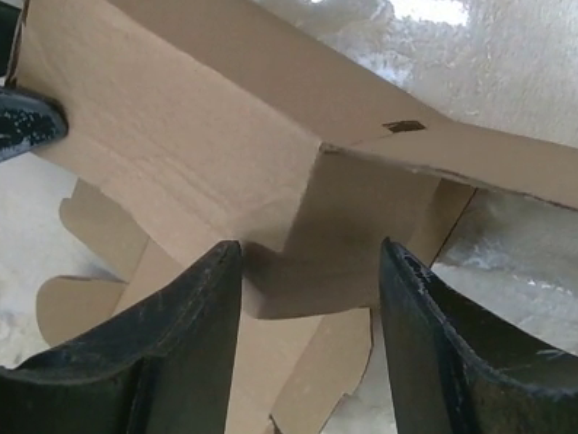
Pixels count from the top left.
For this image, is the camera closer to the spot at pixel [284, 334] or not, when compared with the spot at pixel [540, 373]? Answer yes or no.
no

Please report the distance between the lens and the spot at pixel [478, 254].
It's 211 mm away.

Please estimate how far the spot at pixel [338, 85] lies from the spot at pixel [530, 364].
That's roughly 117 mm.

